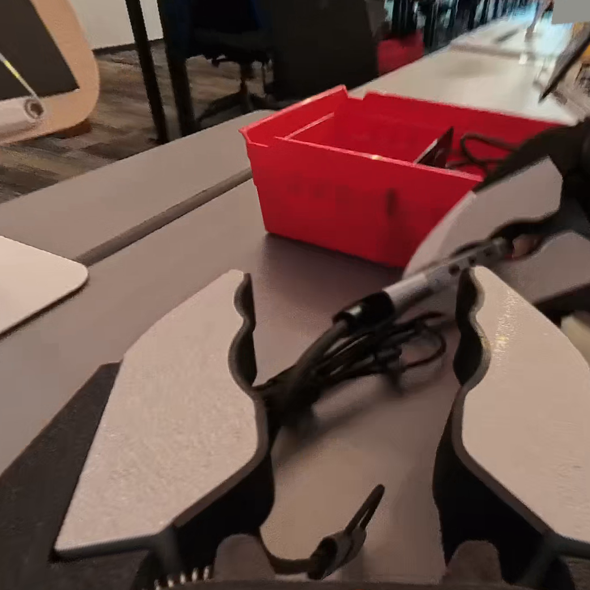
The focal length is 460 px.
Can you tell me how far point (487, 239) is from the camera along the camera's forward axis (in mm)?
203

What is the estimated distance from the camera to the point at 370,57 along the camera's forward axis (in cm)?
155.9

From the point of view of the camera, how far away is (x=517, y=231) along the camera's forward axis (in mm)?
211

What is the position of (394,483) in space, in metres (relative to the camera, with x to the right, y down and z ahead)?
(0.056, 0.102, 0.239)

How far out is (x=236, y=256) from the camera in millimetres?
437

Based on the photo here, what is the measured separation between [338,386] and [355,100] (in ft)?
1.26

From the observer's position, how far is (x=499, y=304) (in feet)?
0.34

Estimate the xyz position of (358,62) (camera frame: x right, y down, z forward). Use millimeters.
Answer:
(228, -781, 1525)

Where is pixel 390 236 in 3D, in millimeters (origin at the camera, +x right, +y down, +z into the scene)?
(88, -52, 394)

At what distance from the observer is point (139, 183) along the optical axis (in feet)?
1.91

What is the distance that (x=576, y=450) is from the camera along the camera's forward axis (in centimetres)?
6.7

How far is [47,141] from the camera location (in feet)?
9.51

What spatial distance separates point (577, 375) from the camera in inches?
3.19
